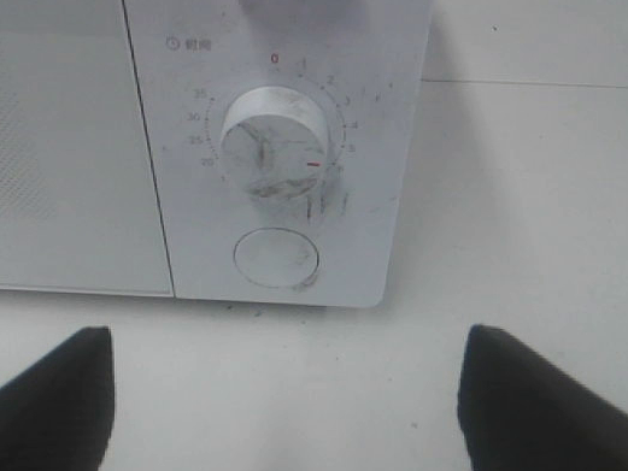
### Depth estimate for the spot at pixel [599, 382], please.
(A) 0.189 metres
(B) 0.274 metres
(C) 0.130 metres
(B)

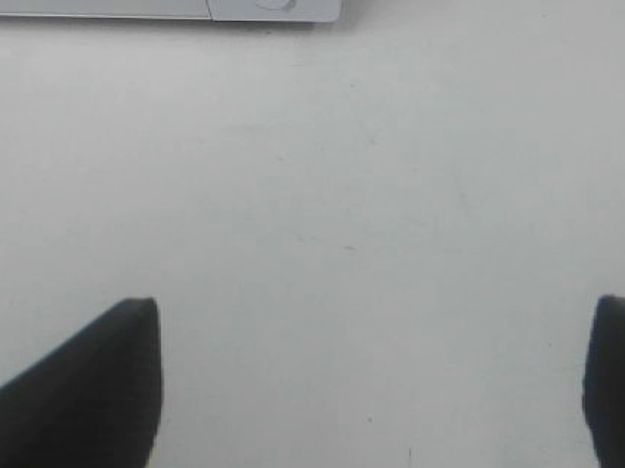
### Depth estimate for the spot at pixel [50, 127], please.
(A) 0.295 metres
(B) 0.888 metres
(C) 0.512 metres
(C)

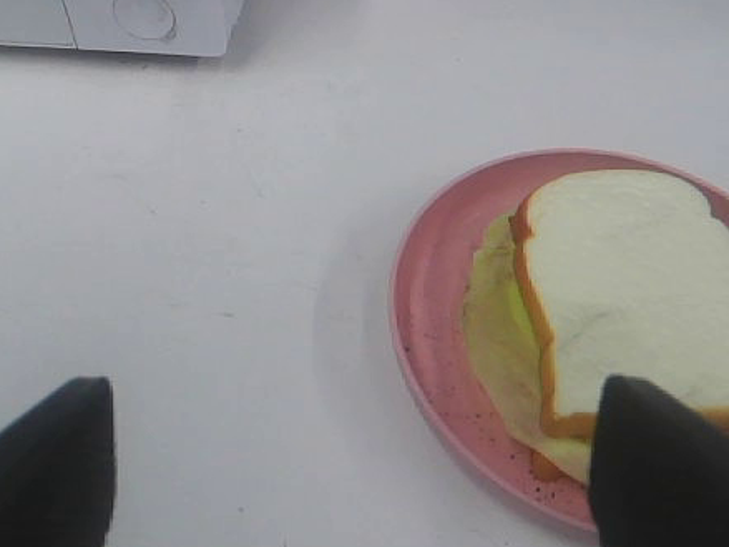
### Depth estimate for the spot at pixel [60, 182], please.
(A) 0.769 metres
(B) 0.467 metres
(B)

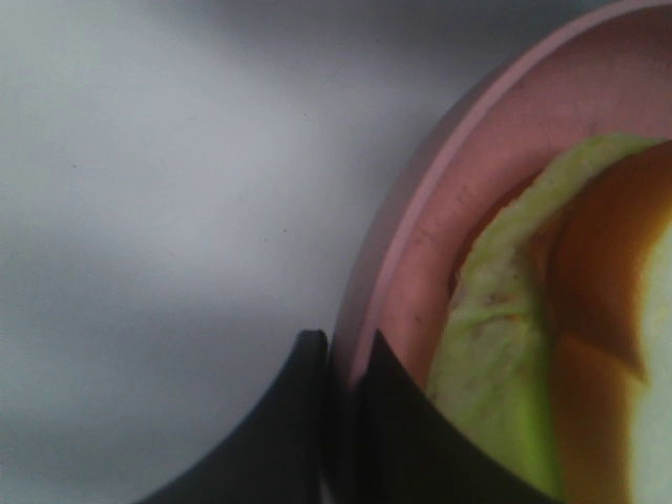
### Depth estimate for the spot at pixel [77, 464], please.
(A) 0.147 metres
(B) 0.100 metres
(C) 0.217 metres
(C)

